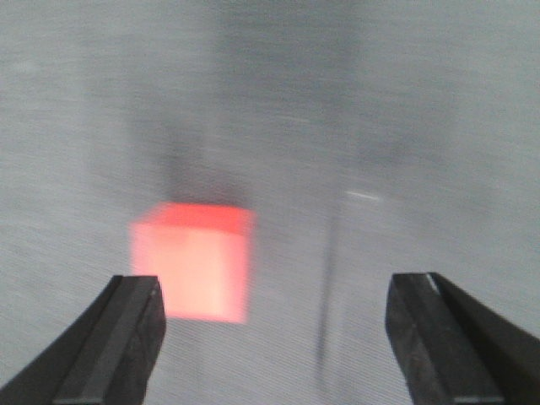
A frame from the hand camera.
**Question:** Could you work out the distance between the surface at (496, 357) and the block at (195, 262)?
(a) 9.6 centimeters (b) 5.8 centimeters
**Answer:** a

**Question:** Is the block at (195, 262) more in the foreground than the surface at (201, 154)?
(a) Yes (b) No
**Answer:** a

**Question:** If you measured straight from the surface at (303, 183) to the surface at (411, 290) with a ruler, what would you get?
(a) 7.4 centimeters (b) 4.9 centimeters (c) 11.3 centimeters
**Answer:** a

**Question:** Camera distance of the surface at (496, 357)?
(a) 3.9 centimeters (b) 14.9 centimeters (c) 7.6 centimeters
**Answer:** c

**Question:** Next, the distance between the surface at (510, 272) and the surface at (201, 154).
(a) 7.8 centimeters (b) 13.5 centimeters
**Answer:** b

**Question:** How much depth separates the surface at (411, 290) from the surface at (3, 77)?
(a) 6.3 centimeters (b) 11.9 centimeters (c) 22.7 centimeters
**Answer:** a

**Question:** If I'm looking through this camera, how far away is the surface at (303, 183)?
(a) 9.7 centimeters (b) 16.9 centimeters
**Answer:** b

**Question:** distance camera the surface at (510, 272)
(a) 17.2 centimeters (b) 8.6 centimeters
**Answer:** a

